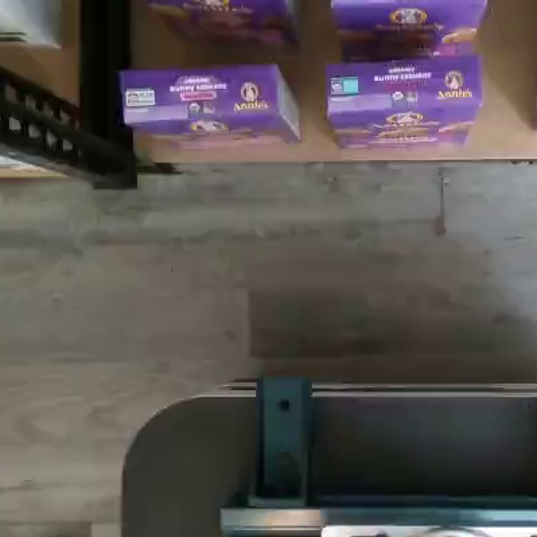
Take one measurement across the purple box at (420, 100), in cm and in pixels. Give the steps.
True size ≈ 13.9 cm
Opposite edges: (325, 104), (481, 98)
Size in pixels = √((481 − 325)² + (104 − 98)²) = 156 px
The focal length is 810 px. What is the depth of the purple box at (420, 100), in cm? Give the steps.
Distance = focal length × true size ÷ size in pixels = 810 × 13.9 ÷ 156 = 72.2 cm
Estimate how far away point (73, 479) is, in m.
1.013
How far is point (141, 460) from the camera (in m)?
0.670
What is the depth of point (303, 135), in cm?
92.4
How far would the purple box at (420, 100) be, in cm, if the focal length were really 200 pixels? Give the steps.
Distance = focal length × true size ÷ size in pixels = 200 × 13.9 ÷ 156 = 17.8 cm
